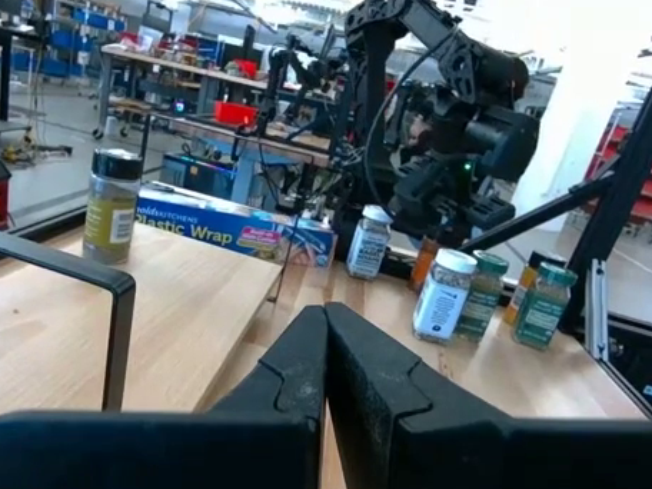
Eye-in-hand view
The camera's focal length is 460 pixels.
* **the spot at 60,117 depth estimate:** 11.9 feet.
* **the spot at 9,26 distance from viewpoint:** 10.1 feet.
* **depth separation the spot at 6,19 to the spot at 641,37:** 2.0 feet.
